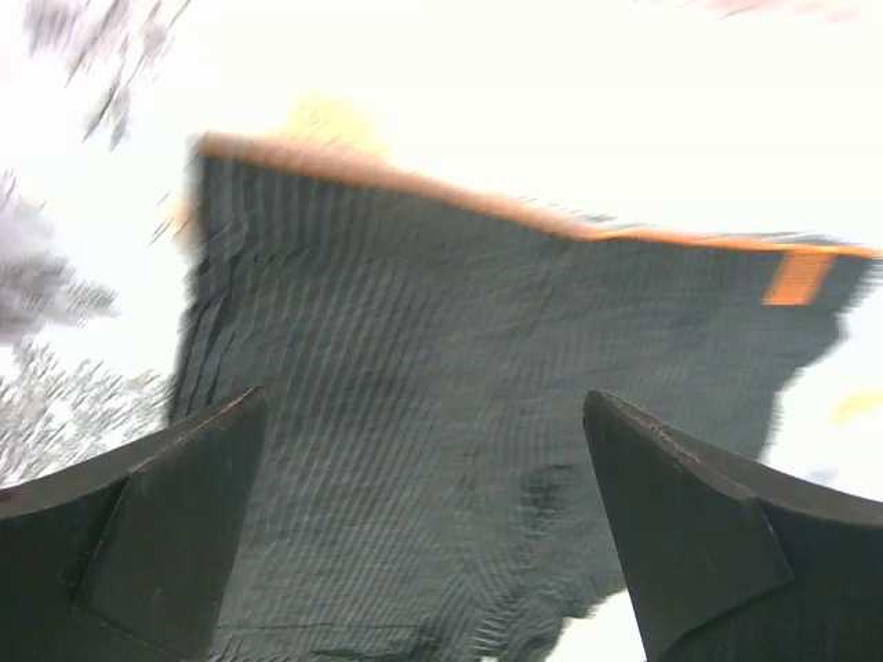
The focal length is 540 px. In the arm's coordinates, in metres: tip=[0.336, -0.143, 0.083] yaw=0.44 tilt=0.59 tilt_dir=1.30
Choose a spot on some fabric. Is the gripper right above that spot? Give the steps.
Fabric: at (428, 337)
Where the gripper would land: (363, 320)
Error right in the image ≈ 0.026 m
Error up in the image ≈ -0.011 m
Image right, in the arm's axes = (cos(yaw), sin(yaw)) = (cos(0.44), sin(0.44)) = (0.905, 0.426)
Image up, in the arm's axes = (-sin(yaw), cos(yaw)) = (-0.426, 0.905)
Move = error right × image right + error up × image up = 0.026 × (0.905, 0.426) + (-0.011) × (-0.426, 0.905) = (0.028, 0.001) m
New position = tip + move = (0.336, -0.143) + (0.028, 0.001) = (0.364, -0.142) m
Distance to move = √(0.028² + 0.001²) = 0.028 m
Lined up (within 0.02 m)? 0.028 ≥ 0.02, so no
